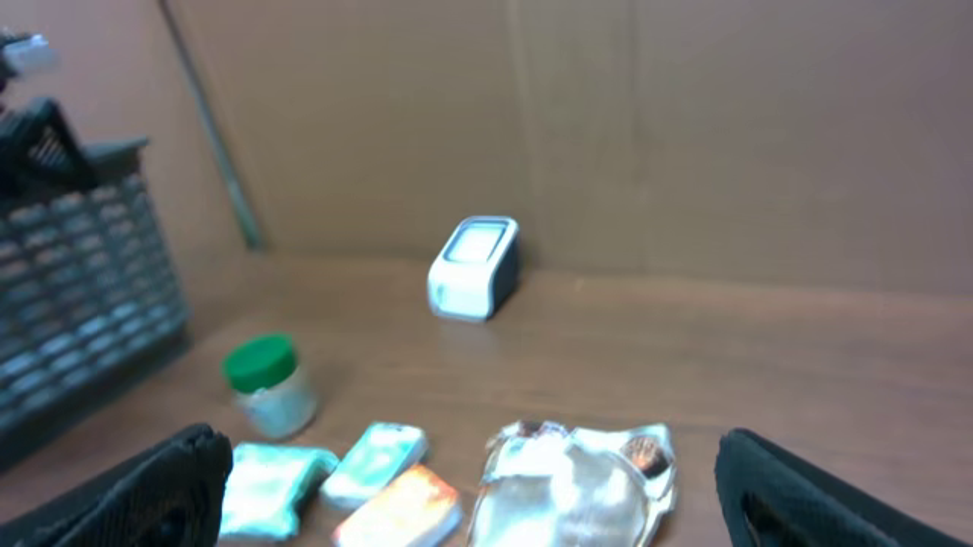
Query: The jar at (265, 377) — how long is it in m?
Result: ~0.099 m
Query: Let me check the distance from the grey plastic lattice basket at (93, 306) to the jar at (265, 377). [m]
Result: ~0.282 m
